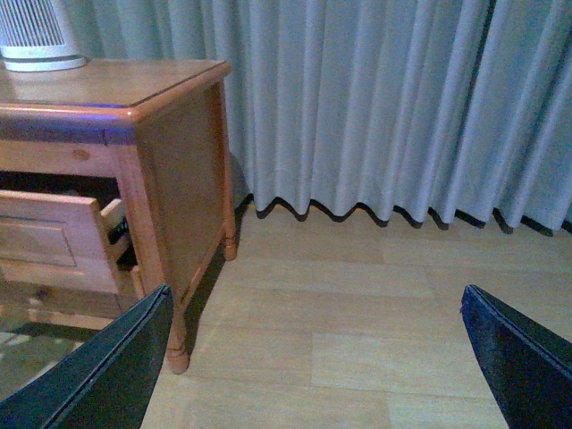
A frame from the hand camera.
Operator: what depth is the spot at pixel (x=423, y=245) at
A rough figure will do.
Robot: 42 inches
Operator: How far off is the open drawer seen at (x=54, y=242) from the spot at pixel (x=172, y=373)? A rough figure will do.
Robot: 14 inches
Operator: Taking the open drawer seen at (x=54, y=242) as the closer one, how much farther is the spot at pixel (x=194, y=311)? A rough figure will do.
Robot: 13 inches
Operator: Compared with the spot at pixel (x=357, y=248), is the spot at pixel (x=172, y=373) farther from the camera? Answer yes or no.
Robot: no
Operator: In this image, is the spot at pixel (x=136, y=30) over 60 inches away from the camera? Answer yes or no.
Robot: no
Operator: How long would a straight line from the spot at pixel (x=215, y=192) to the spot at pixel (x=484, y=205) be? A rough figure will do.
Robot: 32 inches
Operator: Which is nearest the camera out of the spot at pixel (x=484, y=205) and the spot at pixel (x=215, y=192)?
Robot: the spot at pixel (x=215, y=192)
